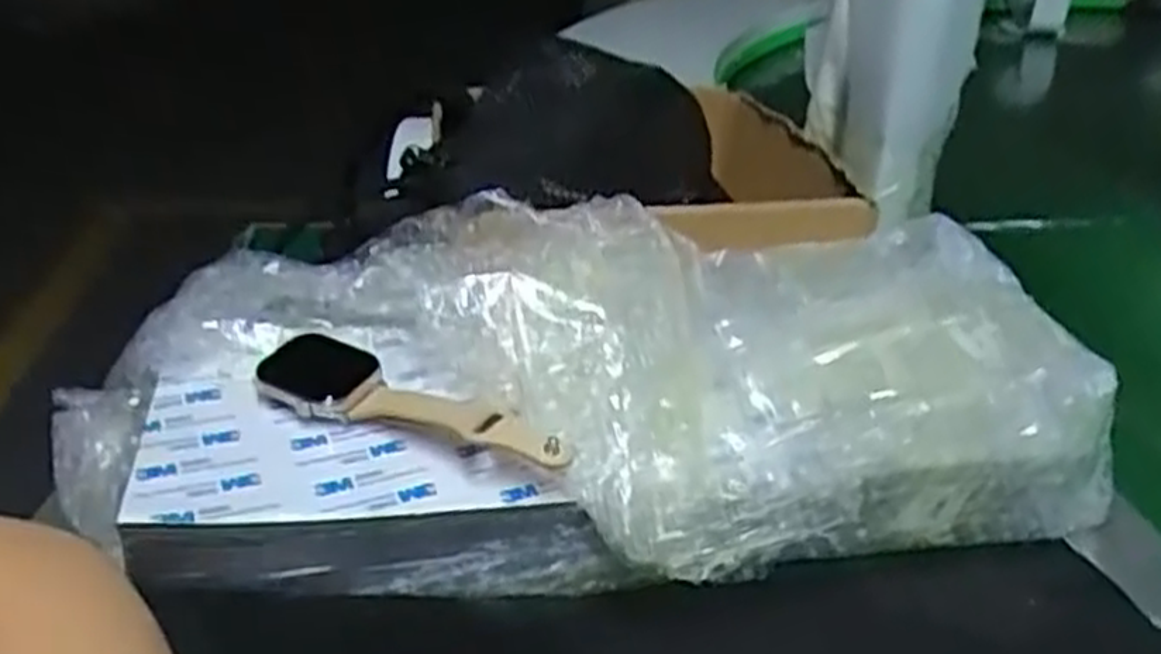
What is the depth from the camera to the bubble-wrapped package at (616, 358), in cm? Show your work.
Opposite edges: (53, 391), (1112, 438)
Real size parallel to the image plane: about 40.1 cm
Size in pixels = sqrt((1112 - 53)^2 + (438 - 391)^2) = 1060 px
Focal length: about 1010 px
Depth = focal length * real size / size in pixels = 1010 * 40.1 / 1060 = 38.2 cm
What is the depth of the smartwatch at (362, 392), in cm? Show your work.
Opposite edges: (267, 355), (564, 467)
Real size parallel to the image plane: about 11.5 cm
Size in pixels = sqrt((564 - 267)^2 + (467 - 355)^2) = 317 px
Depth = focal length * real size / size in pixels = 1010 * 11.5 / 317 = 36.6 cm
